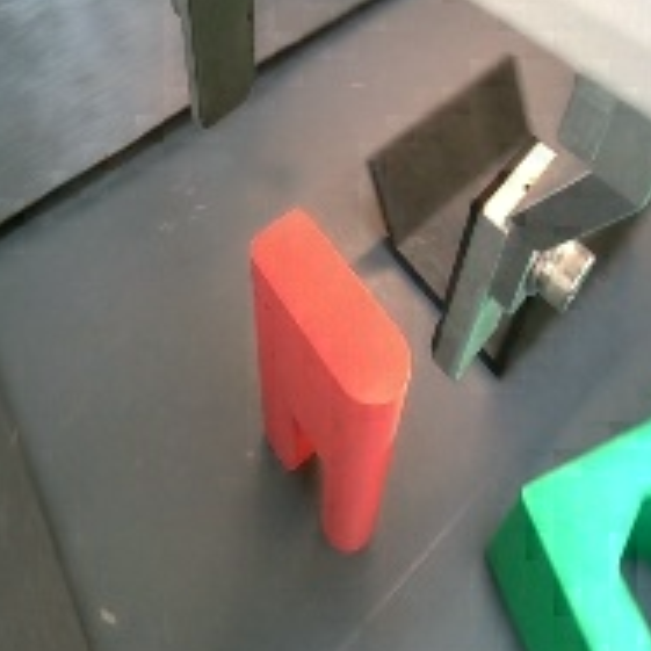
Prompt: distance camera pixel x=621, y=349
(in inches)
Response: 11.6 inches

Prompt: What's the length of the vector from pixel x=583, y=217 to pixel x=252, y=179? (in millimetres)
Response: 259 millimetres

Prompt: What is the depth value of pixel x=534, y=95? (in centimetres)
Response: 38.4 centimetres

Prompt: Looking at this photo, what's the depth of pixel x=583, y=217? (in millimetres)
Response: 102 millimetres

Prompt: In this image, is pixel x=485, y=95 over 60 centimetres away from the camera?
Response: no

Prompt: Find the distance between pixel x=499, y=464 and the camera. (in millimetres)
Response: 263 millimetres

